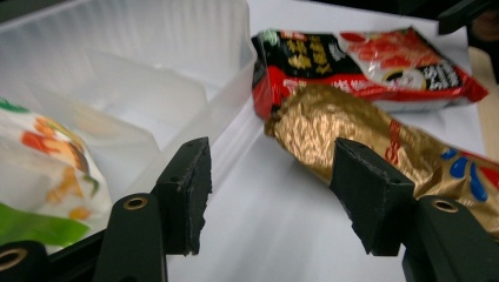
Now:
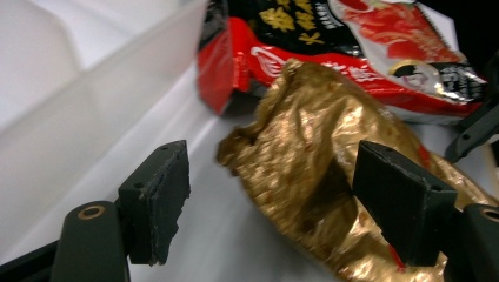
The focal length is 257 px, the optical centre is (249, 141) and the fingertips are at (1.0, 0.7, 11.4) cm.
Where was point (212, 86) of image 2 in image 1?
[261, 106]
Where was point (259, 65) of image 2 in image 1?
[288, 90]
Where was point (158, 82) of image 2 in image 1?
[231, 110]
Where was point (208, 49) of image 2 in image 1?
[259, 87]
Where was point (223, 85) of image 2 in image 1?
[267, 104]
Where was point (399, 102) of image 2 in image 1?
[387, 97]
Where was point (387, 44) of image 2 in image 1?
[380, 61]
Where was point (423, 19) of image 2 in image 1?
[416, 37]
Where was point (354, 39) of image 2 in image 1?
[354, 62]
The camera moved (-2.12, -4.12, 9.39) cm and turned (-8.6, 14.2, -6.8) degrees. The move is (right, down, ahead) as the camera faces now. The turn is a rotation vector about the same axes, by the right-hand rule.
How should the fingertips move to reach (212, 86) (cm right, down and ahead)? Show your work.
In image 1: (261, 106)
Lens distortion: small
Corrected for the turn = (261, 106) rotated by (8.6, -14.2, 6.8) degrees = (203, 62)
Parallax in y = 62 - 86 = -24 px
Pixels from centre = 62 - 141 = -79 px
Depth = (focal length * move down - pixels from centre * move ahead) / parallax = (257 * (-4.12) - (-79) * 9.39) / (-24) = (-1058.84 - (-741.81)) / (-24) = -317.03 / (-24) = 13.2 cm
Right of the camera = (x - centre x) * depth / focal length = (212 - 249) * 13.2 / 257 = -1.9 cm
Down from the camera = (y - centre y) * depth / focal length = (86 - 141) * 13.2 / 257 = -2.8 cm
From the fingertips = (right, down, depth) - fingertips = (-1.9, -2.8, 13.2) - (1.0, 0.7, 11.4) = (-2.9, -3.5, 1.8) cm
Between the fingers? no
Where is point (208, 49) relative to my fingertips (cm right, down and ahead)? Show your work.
In image 1: (259, 87)
Lens distortion: small
Corrected for the turn = (259, 87) rotated by (8.6, -14.2, 6.8) degrees = (203, 41)
Parallax in y = 41 - 49 = -8 px, too small to triangulate
Depth by eye ~ 15.1 cm
Right of the camera = (x - centre x) * depth / focal length = (208 - 249) * 15.1 / 257 = -2.4 cm
Down from the camera = (y - centre y) * depth / focal length = (49 - 141) * 15.1 / 257 = -5.4 cm
From the fingertips = (right, down, depth) - fingertips = (-2.4, -5.4, 15.1) - (1.0, 0.7, 11.4) = (-3.4, -6.1, 3.7) cm
Between the fingers? no
